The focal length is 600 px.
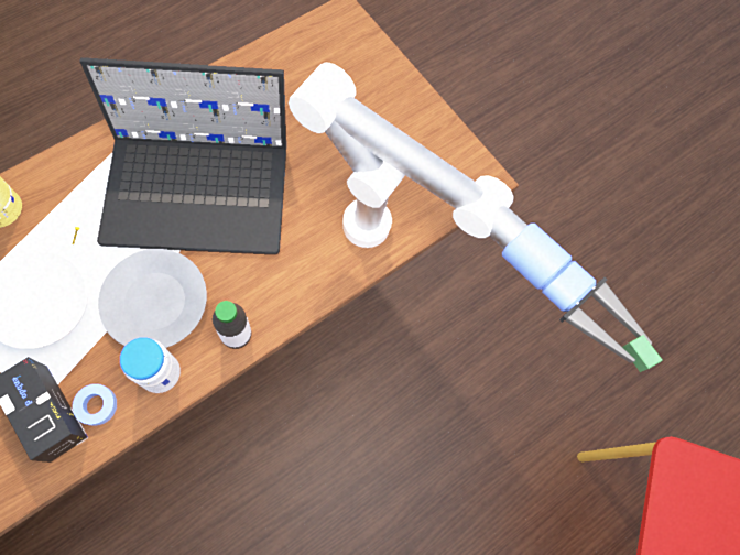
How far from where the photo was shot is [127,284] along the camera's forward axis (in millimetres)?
995

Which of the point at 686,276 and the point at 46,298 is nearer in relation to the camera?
the point at 46,298

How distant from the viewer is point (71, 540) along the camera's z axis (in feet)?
5.401

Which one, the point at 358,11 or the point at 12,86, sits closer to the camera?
the point at 358,11

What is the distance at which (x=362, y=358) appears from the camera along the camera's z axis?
6.246 ft

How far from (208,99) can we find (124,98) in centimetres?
13.9

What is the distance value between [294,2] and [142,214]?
5.344ft

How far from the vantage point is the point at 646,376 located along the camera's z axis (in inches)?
78.00

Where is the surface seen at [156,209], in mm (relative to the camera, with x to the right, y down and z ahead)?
(-374, -118, 1039)

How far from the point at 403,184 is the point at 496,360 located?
996mm

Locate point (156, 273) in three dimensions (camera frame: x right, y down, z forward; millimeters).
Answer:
(-363, -6, 1009)

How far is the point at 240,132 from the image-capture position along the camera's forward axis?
106.0 cm

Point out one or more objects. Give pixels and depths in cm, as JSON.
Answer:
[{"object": "laptop", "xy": [192, 155], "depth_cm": 107.9}, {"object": "bottle", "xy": [231, 325], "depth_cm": 88.0}]

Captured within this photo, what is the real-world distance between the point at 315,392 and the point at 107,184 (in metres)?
1.005

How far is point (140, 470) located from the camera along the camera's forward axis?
172.5 centimetres

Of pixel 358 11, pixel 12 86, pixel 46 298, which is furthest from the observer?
pixel 12 86

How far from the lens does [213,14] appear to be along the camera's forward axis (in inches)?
90.05

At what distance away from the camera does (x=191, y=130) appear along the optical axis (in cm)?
105.3
